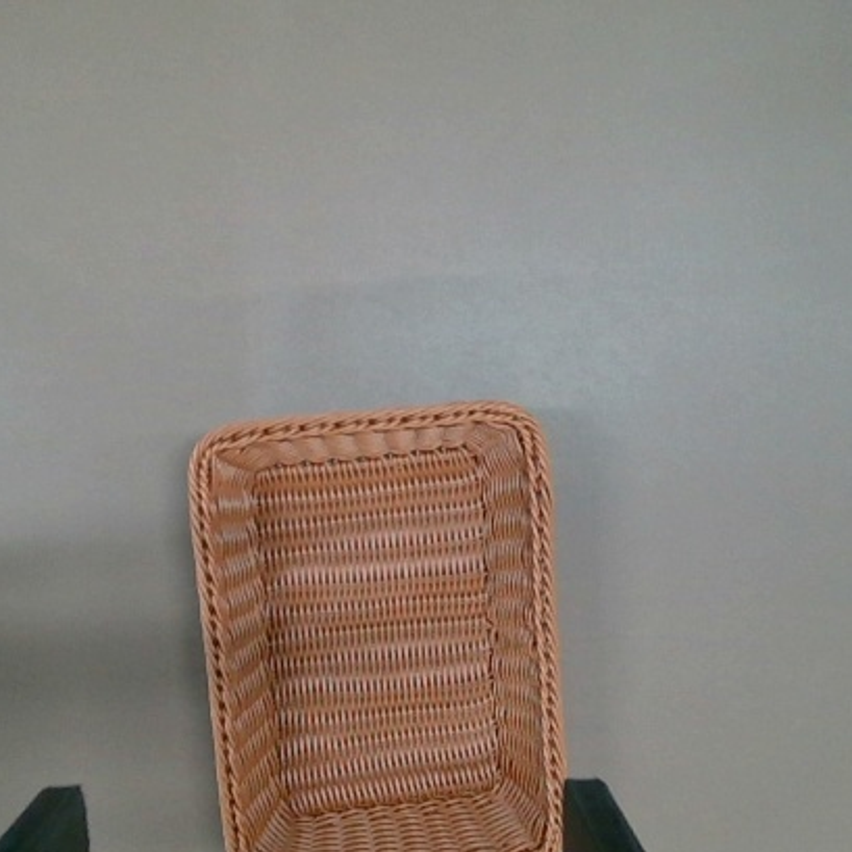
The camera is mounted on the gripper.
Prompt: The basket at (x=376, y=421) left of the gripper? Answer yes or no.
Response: No

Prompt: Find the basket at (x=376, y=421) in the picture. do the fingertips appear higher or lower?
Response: Lower

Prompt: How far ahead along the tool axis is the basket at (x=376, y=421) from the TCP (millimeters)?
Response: ~393 mm

